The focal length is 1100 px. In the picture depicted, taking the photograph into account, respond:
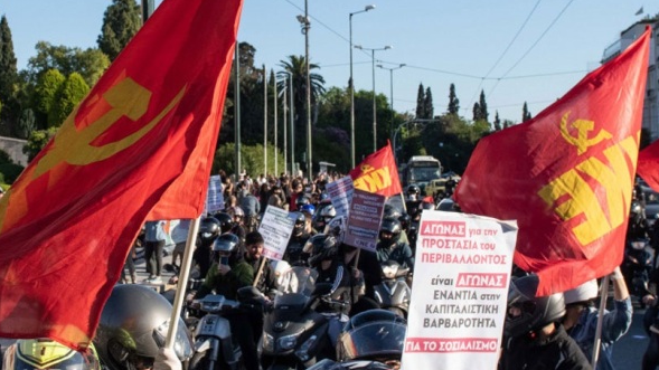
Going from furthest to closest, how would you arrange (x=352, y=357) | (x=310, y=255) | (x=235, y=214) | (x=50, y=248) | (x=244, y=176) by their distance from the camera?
(x=244, y=176)
(x=235, y=214)
(x=310, y=255)
(x=352, y=357)
(x=50, y=248)

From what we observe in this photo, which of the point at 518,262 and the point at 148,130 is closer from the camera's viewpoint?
the point at 148,130

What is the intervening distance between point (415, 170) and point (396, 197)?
32414 millimetres

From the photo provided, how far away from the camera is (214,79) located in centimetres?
394

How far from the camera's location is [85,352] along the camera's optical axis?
3231 mm

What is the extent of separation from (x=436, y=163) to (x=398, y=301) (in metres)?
47.7

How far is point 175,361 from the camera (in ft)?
11.9

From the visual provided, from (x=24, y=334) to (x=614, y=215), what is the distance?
13.4 ft

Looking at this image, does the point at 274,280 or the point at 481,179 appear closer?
the point at 481,179

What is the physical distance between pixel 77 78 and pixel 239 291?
67105mm

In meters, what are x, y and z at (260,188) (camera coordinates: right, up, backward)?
(-2.18, -0.10, -34.40)

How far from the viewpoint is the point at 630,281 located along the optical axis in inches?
688

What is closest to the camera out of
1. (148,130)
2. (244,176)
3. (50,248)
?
(50,248)

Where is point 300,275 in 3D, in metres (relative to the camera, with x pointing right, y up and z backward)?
(-0.28, -0.88, -10.67)

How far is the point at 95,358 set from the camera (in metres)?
3.38

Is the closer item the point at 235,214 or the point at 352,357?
the point at 352,357

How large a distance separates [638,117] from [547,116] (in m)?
0.53

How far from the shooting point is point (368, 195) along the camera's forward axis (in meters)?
11.8

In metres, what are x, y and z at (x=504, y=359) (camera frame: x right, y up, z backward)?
(0.92, -0.93, -5.95)

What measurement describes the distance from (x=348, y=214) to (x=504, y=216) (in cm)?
564

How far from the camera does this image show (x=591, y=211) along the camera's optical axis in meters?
6.27

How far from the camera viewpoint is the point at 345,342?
19.0 feet

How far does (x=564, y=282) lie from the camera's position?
19.6 feet
